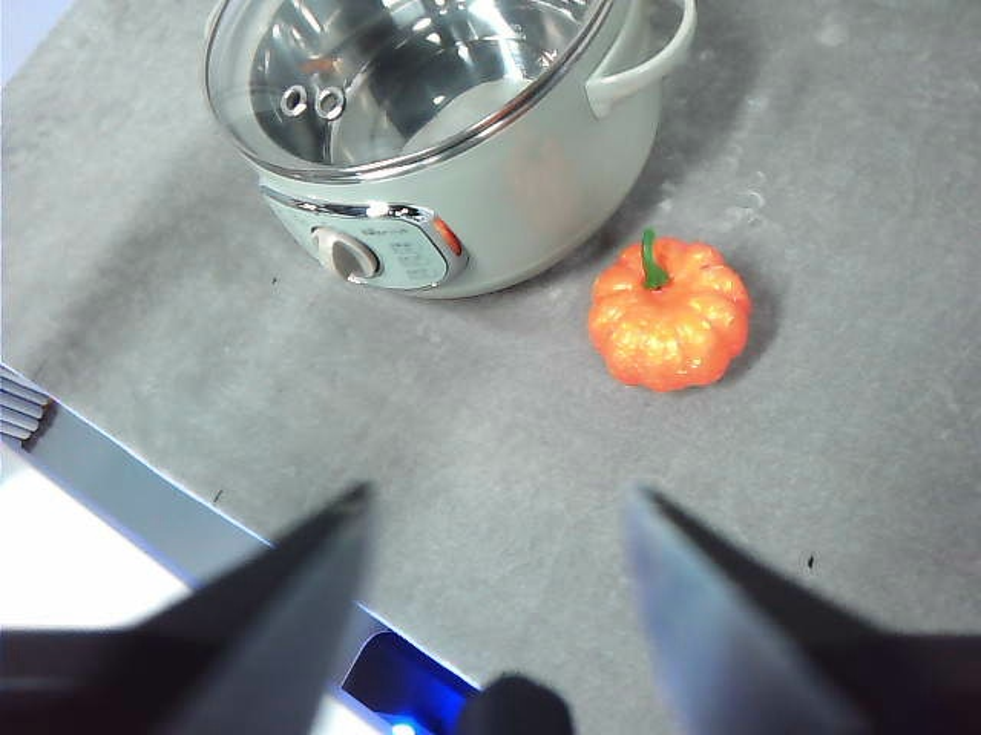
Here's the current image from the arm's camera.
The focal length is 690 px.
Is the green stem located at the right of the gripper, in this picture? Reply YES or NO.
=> YES.
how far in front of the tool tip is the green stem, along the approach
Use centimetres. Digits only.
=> 22.4
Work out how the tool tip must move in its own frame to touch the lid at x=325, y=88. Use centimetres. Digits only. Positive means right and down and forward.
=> [-11.9, -7.8, +39.1]
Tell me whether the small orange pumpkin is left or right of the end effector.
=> right
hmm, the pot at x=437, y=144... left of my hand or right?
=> left
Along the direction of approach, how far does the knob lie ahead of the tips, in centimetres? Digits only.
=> 25.6
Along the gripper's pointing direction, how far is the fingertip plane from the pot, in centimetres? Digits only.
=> 21.3
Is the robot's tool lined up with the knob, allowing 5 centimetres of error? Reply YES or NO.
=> NO.
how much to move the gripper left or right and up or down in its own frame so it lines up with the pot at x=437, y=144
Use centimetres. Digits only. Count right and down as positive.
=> [-2.9, -5.2]
